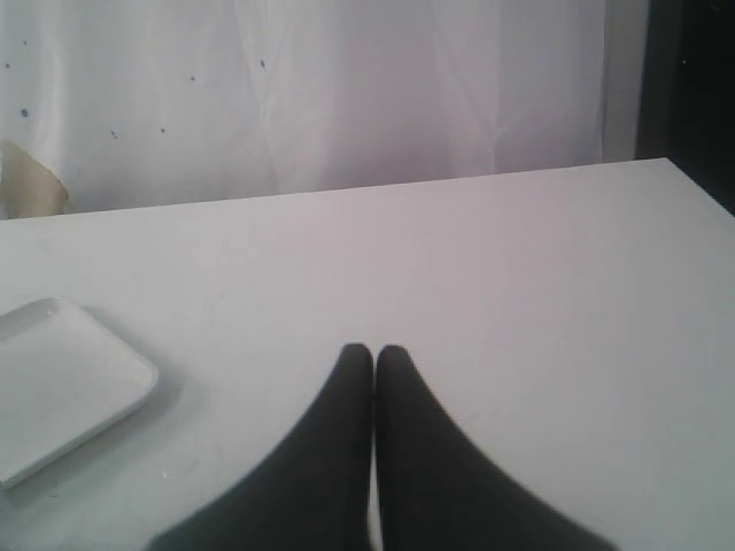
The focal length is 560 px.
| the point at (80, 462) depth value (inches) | 15 |
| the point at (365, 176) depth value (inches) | 29 |
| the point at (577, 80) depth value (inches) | 27 |
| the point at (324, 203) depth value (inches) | 28 |
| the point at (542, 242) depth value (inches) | 22 |
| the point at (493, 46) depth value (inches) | 26 |
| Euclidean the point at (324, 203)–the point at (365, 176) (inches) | 3 |
